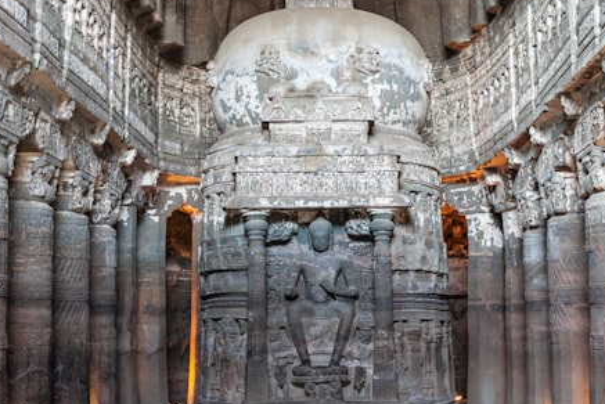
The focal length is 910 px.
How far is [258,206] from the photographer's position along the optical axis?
39.9 feet

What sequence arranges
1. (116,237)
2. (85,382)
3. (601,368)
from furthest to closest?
(116,237)
(85,382)
(601,368)

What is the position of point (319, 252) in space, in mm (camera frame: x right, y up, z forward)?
(234, -709, 12622)

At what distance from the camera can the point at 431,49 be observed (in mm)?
19262

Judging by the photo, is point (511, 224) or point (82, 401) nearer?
point (82, 401)

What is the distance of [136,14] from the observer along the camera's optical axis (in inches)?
625

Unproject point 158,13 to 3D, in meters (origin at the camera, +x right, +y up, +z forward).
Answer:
(-2.65, 3.48, 16.88)

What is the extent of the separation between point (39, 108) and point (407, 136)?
534 cm

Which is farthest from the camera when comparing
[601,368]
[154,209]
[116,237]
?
[154,209]

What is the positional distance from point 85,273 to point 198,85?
642 cm

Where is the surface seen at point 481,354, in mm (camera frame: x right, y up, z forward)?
(3312, -2839, 16634)

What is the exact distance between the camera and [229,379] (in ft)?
40.6

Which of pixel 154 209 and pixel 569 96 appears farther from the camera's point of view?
pixel 154 209

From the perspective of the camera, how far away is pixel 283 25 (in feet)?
46.0

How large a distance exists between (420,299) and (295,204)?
231cm

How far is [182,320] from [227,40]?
25.2 feet

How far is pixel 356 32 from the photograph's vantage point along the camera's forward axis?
13856 mm

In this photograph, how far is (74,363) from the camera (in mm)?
12035

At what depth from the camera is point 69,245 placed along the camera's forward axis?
12.3 metres

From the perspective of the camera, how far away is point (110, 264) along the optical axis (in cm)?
1370

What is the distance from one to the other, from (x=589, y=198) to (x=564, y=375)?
8.80 ft

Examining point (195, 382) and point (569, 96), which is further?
point (195, 382)

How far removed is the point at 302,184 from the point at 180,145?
5747 mm
